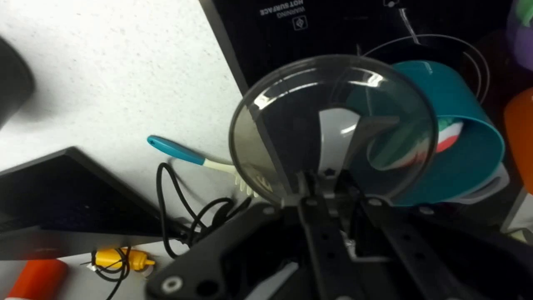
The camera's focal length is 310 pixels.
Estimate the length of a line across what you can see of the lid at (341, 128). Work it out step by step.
Actual size ≈ 10.3 cm
Edge pixels: (229, 130), (436, 127)
Apparent size = sqrt((436 - 229)^2 + (130 - 127)^2) = 207 px
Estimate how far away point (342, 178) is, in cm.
15.2
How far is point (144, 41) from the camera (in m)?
0.266
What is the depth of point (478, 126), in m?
0.225
